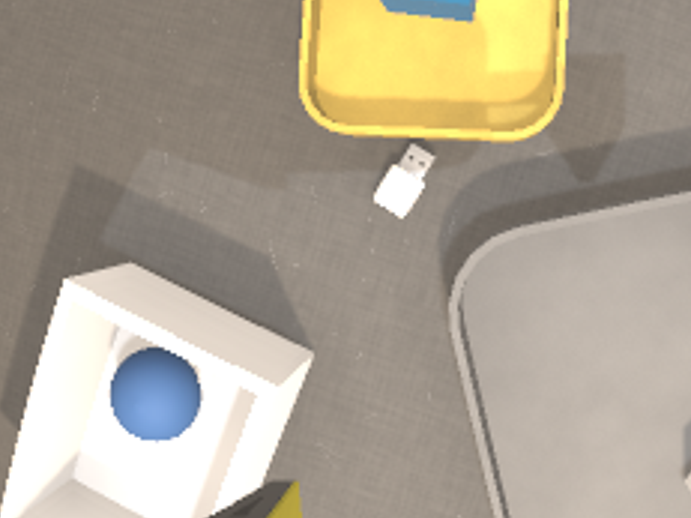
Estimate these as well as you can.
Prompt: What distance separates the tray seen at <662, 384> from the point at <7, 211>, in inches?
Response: 13.0

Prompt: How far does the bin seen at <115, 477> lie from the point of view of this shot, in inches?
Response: 16.1

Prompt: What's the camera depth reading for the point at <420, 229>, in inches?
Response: 14.6

